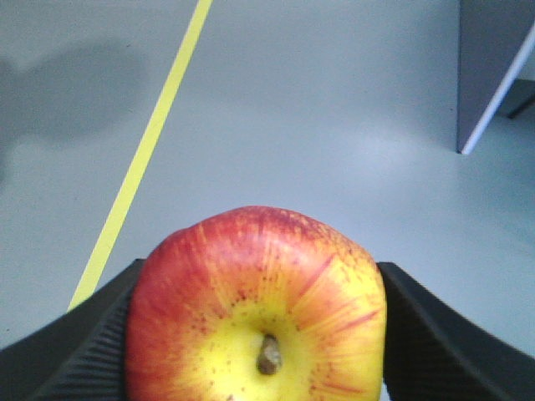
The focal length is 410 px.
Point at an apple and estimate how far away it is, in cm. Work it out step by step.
Position in the image: (257, 305)
Opposite edges: (130, 303), (385, 303)
Size in the image = 385 - 130 = 255 px
True size ≈ 6.4 cm
Depth = focal length × true size / size in the image = 410 × 6.4 / 255 = 10.3 cm
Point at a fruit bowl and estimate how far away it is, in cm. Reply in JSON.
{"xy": [440, 357], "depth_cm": 8.5}
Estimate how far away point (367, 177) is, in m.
1.260
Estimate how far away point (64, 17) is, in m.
1.756
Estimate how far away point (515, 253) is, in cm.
111.0
